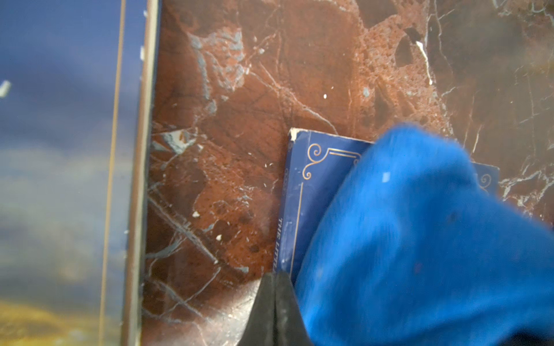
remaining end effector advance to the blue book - 3 centimeters
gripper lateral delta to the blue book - right by 2 centimeters
